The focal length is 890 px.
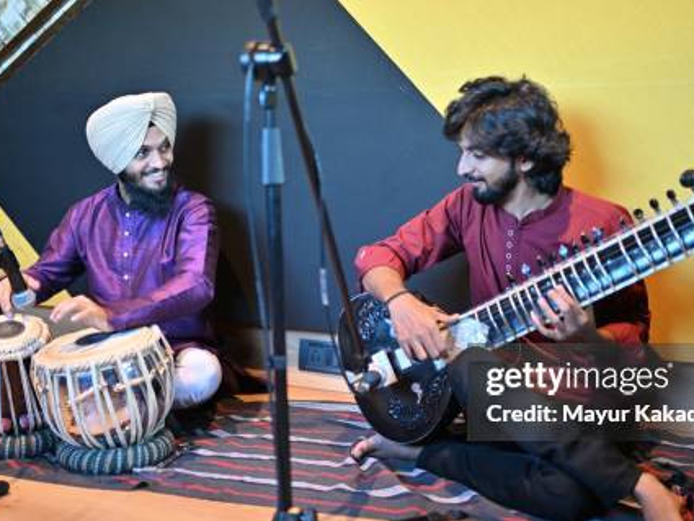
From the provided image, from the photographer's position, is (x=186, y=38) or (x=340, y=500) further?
(x=186, y=38)

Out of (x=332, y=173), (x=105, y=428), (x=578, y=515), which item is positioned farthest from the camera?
(x=332, y=173)

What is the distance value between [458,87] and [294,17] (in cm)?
68

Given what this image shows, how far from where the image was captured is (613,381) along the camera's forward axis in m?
2.55

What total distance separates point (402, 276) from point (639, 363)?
2.48 feet

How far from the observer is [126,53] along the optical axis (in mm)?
3680

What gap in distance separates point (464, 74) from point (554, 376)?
114 cm

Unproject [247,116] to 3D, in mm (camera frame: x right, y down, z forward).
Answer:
(-177, -256, 1608)

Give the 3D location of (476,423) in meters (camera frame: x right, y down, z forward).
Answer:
(0.37, 0.47, 2.56)

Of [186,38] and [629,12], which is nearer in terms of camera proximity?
[629,12]

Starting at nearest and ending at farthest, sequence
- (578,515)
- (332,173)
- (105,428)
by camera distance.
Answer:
(578,515), (105,428), (332,173)

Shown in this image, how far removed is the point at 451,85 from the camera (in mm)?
3135

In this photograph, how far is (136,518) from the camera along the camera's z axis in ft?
8.24

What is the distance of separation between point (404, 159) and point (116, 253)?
3.69ft

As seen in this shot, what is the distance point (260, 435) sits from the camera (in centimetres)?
310

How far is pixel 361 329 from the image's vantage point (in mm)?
2724

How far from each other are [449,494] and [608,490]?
487 mm

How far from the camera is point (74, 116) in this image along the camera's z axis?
3.83 m

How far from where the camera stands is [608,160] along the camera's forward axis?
9.65ft

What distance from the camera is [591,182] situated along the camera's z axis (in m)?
2.98

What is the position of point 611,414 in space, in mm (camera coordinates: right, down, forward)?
(773, 448, 2579)

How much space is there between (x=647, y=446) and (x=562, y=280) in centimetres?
86

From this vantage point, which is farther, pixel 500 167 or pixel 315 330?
pixel 315 330
